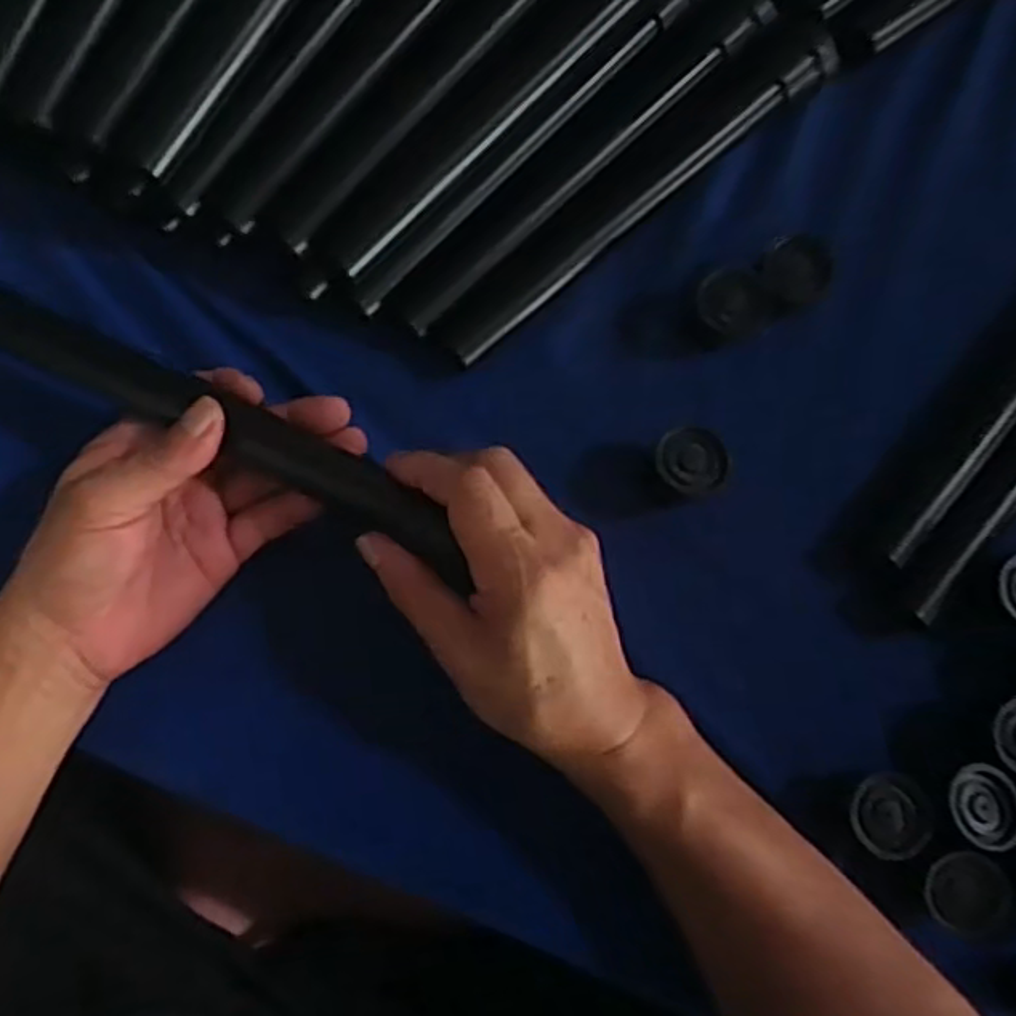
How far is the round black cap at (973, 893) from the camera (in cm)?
39.4
